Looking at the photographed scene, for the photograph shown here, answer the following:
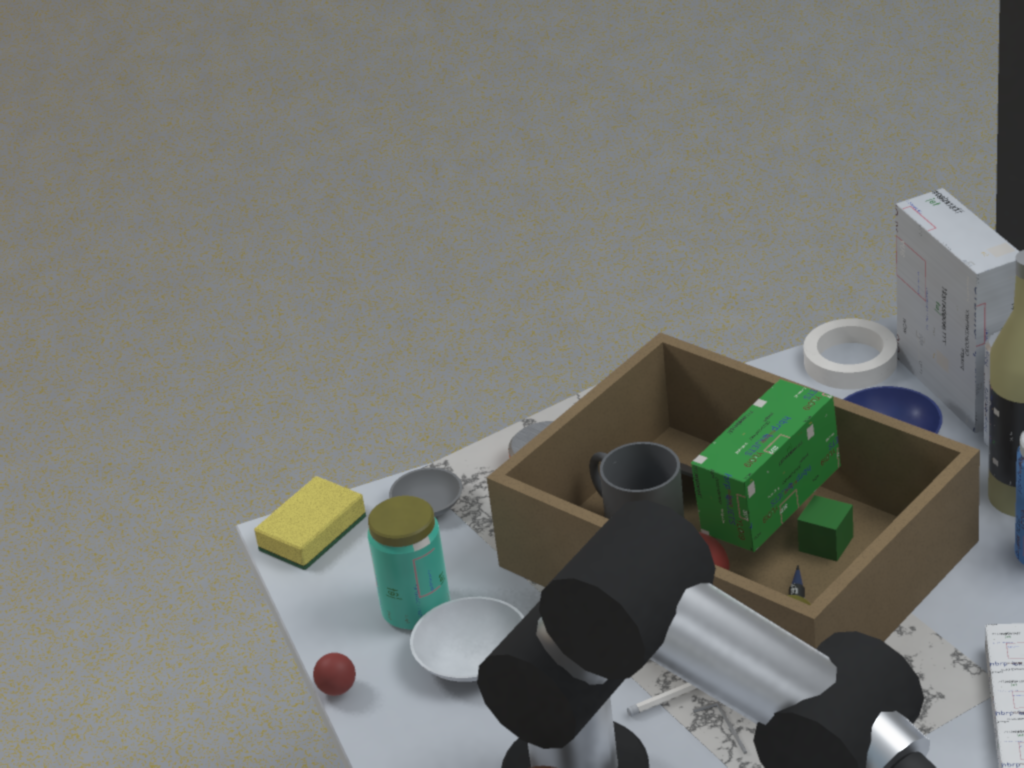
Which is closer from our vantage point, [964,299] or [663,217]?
[964,299]

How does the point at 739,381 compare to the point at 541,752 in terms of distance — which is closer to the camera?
the point at 541,752

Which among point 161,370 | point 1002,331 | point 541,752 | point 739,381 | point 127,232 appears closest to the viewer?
point 541,752

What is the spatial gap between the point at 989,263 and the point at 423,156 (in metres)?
2.103

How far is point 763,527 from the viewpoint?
2404mm

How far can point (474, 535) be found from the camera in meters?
2.571

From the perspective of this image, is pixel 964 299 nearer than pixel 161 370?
Yes

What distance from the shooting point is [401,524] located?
239.7 centimetres

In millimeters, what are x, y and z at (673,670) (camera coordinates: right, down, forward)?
(138, 245, 2043)

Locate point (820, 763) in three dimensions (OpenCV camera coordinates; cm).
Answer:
(26.3, 32.3, 204.0)

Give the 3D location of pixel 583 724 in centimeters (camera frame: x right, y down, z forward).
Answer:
(6.3, 30.1, 211.3)

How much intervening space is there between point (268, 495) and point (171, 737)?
52.6 cm

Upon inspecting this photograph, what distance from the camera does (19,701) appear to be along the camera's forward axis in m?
3.378

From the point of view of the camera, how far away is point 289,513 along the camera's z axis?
8.478 ft

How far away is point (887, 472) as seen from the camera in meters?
2.491

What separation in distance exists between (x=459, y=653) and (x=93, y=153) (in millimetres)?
2440

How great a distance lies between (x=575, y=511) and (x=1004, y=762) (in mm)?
492

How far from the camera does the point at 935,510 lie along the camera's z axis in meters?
2.368

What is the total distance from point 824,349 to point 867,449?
11.90 inches

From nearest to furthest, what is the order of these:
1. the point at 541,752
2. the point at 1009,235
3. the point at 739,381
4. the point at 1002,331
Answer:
the point at 541,752 → the point at 1002,331 → the point at 739,381 → the point at 1009,235

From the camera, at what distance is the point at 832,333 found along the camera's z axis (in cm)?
277.0

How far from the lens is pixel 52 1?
16.998 ft

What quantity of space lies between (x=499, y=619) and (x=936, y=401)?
0.585 m
